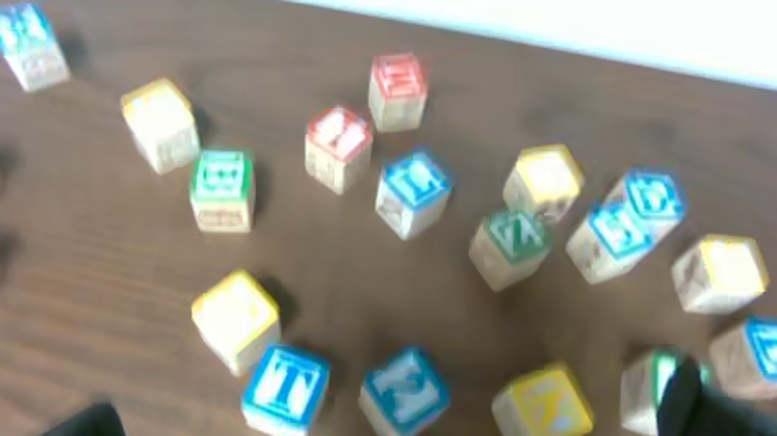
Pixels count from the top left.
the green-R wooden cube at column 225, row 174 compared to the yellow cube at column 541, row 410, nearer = yellow cube
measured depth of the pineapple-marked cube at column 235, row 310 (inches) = 9.7
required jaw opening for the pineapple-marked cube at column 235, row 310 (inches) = 1.4
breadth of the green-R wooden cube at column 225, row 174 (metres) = 0.033
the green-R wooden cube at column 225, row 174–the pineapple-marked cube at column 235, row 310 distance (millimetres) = 80
